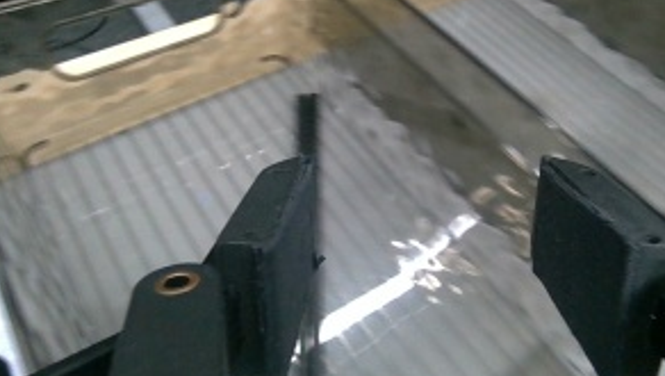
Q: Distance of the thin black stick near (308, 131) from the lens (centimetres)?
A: 27.0cm or so.
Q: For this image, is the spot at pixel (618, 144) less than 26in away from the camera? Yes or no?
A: Yes.
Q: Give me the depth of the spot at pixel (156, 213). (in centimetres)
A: Estimated at 24.1cm.
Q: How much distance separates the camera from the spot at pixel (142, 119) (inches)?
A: I'd estimate 10.8in.
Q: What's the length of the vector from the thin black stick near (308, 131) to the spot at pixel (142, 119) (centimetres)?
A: Approximately 8.9cm.
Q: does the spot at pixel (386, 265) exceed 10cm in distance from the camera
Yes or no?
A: Yes.
